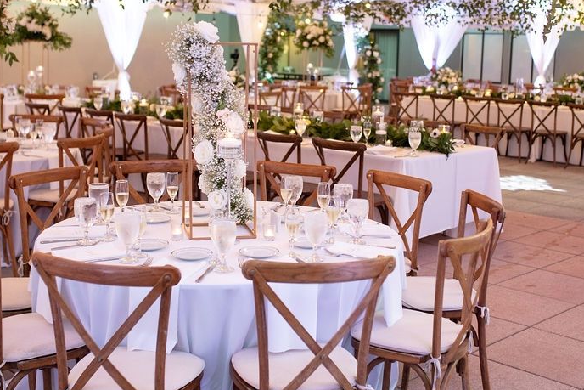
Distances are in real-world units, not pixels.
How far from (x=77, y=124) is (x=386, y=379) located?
23.4ft

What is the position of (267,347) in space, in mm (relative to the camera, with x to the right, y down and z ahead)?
(-79, 499, 2555)

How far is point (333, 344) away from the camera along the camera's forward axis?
2504mm

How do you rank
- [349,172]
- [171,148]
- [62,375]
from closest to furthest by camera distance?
1. [62,375]
2. [349,172]
3. [171,148]

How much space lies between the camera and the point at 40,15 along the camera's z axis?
9.38m

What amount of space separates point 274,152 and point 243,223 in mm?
3618

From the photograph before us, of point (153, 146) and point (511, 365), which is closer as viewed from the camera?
point (511, 365)

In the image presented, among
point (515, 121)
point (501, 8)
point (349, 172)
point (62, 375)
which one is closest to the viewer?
point (62, 375)

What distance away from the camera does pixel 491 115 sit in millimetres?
12257

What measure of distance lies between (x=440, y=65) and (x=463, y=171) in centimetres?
1233

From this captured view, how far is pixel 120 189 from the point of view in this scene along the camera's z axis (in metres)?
3.48

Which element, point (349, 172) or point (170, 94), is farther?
point (170, 94)

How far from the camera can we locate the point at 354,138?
5974mm

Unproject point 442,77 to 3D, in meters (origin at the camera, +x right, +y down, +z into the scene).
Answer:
(2.80, -2.18, 14.29)

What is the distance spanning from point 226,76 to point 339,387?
53.6 inches

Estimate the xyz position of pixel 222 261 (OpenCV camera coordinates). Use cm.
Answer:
(-26, 25, 291)

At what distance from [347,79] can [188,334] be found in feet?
53.0

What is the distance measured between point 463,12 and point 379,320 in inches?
583

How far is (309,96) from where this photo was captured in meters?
13.4

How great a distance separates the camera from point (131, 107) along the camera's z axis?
9.10 meters

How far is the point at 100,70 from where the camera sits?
1764 cm

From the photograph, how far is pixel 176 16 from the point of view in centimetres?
1931

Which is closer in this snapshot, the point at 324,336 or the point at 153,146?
the point at 324,336
